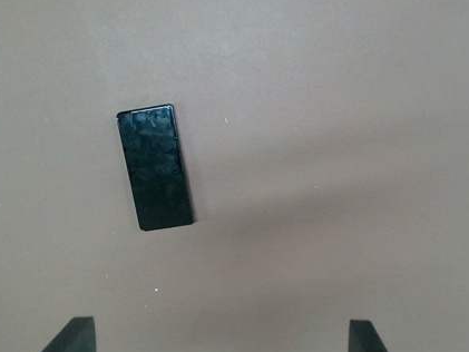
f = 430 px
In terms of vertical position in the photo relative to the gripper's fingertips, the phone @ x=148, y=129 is further up.
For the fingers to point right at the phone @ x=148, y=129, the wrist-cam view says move up.
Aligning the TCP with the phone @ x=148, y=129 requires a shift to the left.
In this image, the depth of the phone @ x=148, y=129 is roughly 54 cm.
